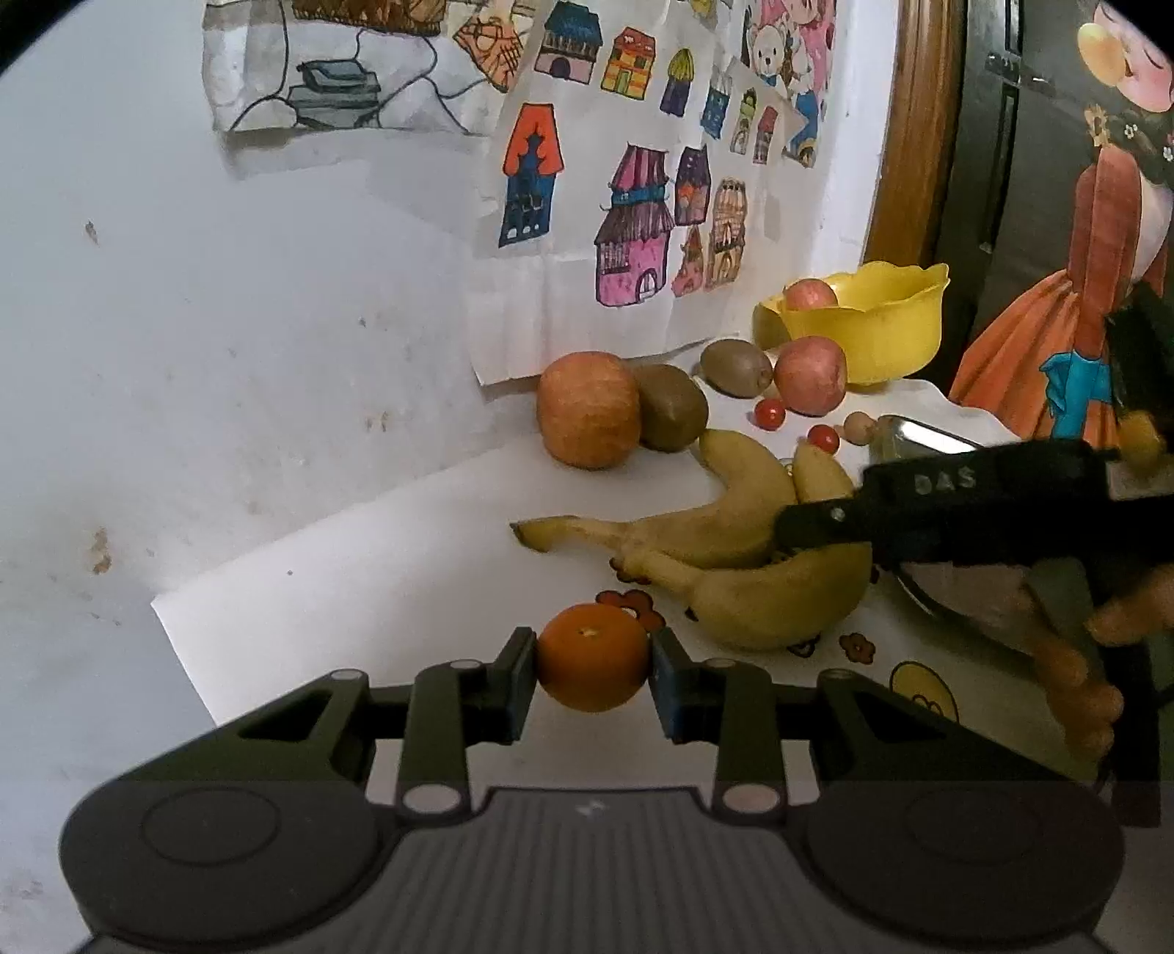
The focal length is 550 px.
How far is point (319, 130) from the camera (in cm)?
15.3
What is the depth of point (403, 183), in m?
0.196
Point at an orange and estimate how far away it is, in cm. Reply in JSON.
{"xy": [593, 655], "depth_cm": 12.7}
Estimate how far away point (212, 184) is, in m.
0.133
